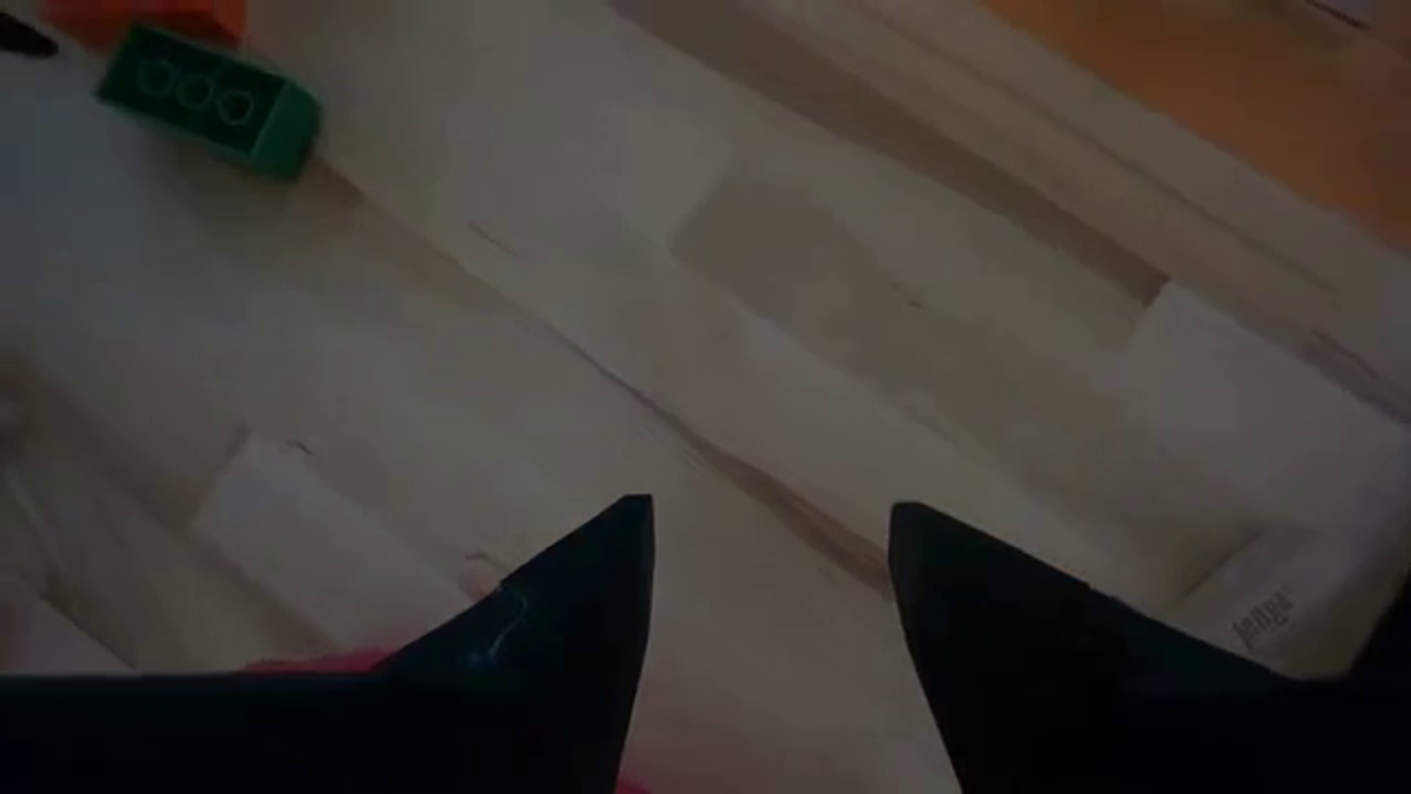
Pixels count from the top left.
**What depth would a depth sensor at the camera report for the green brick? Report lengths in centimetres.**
24.9cm

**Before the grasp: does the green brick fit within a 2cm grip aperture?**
No

